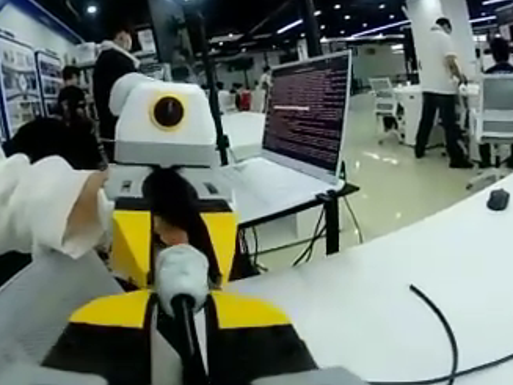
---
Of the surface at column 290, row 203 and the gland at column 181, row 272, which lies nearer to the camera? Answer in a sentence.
The gland at column 181, row 272 is closer.
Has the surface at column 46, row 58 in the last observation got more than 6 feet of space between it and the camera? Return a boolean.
true
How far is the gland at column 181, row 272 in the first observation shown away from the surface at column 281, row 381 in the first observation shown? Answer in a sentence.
I'd say 0.2 feet.
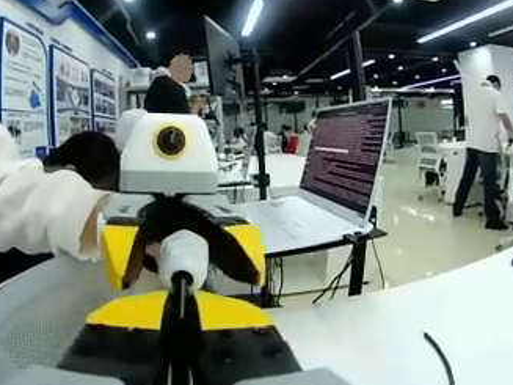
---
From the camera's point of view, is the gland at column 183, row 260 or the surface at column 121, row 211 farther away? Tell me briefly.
Looks like the surface at column 121, row 211.
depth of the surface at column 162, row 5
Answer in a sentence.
Its depth is about 11.2 feet.
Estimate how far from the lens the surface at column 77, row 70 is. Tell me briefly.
8.6 feet, roughly.
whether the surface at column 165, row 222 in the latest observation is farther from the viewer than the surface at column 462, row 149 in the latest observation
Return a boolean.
false
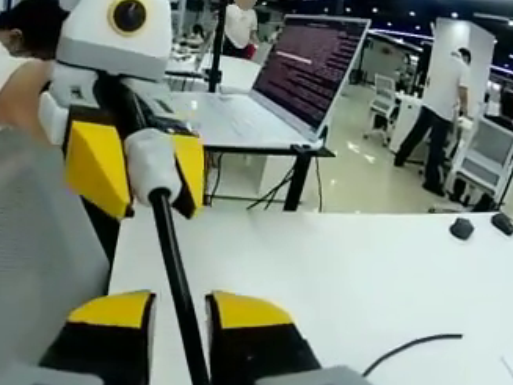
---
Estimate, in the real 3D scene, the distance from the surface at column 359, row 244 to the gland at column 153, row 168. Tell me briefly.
Around 1.8 feet, point to point.
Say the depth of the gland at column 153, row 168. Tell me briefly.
Roughly 0.4 feet.
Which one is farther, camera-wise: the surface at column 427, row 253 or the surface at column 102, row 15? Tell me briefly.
Probably the surface at column 427, row 253.
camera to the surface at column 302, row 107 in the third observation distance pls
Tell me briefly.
2.1 feet.
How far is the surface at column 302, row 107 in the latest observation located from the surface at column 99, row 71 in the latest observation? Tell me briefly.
Around 1.6 feet.
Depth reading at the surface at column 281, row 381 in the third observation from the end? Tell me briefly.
Looks like 0.2 feet.
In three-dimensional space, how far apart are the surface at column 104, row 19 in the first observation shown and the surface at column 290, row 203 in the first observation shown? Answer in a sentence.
The distance is about 15.3 feet.
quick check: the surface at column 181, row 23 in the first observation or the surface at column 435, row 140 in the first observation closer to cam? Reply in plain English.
The surface at column 181, row 23 in the first observation, I think.
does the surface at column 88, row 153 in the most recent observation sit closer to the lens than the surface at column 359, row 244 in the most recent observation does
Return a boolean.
true
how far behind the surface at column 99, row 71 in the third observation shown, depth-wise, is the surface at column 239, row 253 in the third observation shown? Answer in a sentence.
I'd say 1.1 feet.
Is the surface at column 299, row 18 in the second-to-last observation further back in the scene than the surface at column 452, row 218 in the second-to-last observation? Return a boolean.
false
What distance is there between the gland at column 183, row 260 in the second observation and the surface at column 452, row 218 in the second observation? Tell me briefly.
Looks like 13.1 feet.
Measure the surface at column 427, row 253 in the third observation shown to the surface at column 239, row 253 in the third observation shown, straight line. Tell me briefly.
1.3 feet
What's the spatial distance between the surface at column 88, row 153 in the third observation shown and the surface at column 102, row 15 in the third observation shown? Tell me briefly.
Around 0.4 feet, point to point.
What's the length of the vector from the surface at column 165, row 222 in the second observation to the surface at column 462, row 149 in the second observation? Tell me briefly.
Straight line: 13.8 feet.
